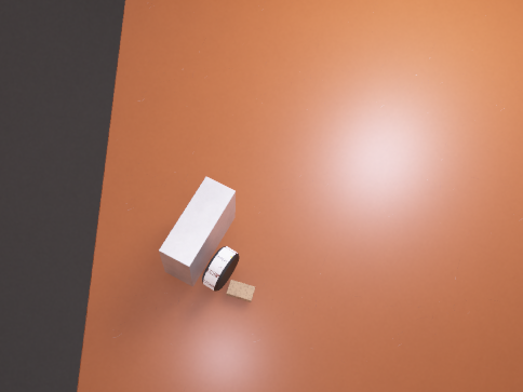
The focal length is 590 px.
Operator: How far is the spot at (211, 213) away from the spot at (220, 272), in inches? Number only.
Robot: 4.4
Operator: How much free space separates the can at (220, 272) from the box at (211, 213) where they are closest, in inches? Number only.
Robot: 0.6
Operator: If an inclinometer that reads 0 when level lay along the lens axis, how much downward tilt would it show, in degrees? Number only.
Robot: 64
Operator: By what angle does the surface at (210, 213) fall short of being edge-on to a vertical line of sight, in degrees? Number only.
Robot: 90
